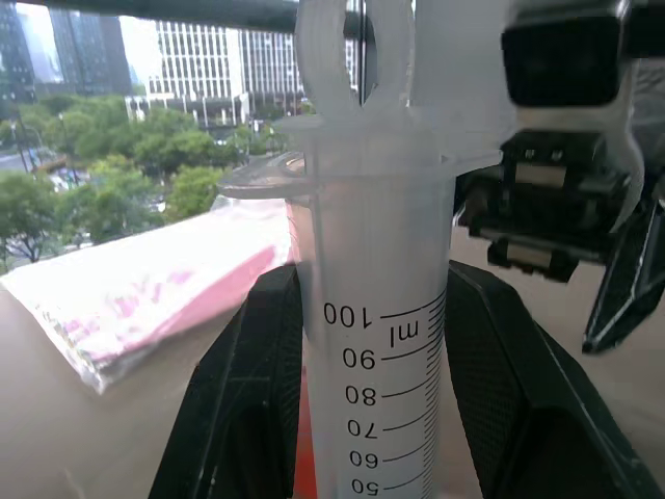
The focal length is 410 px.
<question>Can you tell how far the surface at (373, 389) is from the camera? Reply in plain English.</question>
<answer>Its depth is about 9.1 cm.</answer>
<question>how far is the surface at (373, 389) from the surface at (416, 371) in real life
Reply in plain English.</question>
<answer>roughly 1.0 cm</answer>
<question>Farther one, the surface at (495, 236) or the surface at (313, 239)? Reply in plain English.</question>
<answer>The surface at (495, 236) sits farther back.</answer>
<question>Is the distance from the camera to the surface at (97, 277) greater than the distance to the surface at (416, 371)?</question>
<answer>yes</answer>
<question>what is distance of the surface at (395, 184) to the camera
Reply in plain English.</question>
<answer>I'd estimate 7.9 cm.</answer>
<question>The surface at (84, 347) — depth? Reply in plain English.</question>
<answer>33.7 cm.</answer>
